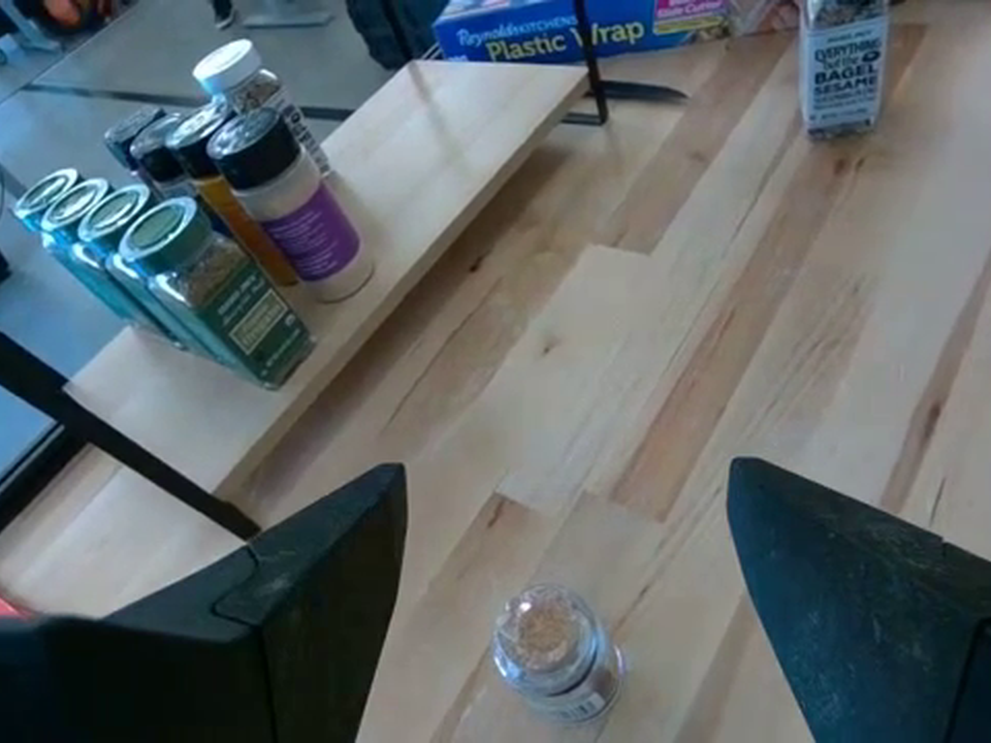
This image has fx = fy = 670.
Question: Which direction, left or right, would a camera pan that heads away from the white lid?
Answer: right

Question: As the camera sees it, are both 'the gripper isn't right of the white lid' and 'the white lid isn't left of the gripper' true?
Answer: no

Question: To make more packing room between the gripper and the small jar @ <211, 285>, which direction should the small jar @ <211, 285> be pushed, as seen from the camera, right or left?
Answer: left

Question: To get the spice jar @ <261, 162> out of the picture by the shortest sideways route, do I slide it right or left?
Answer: left

